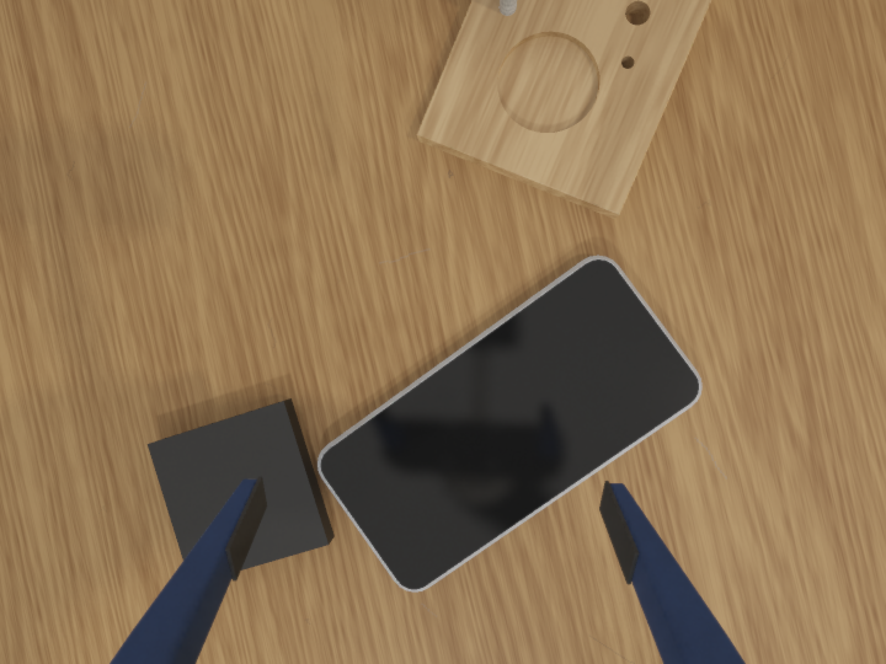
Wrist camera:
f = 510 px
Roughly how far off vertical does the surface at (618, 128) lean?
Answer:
about 90°
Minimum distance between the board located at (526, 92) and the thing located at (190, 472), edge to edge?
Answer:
about 13.1 cm
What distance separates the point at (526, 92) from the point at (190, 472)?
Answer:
about 22.5 cm
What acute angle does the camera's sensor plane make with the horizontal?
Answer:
about 4°
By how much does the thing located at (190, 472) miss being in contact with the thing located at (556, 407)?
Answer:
about 0.4 cm
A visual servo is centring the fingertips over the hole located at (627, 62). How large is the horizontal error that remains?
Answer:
about 17.6 cm
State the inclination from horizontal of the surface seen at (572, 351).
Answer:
about 0°
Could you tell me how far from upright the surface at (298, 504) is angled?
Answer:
about 90°
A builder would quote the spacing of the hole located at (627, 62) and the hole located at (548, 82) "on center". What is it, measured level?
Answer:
about 3.4 cm
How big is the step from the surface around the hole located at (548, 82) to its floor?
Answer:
about 0.4 cm
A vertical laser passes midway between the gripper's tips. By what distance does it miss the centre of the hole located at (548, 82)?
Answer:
about 15.8 cm
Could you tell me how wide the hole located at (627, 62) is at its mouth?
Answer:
about 0.5 cm
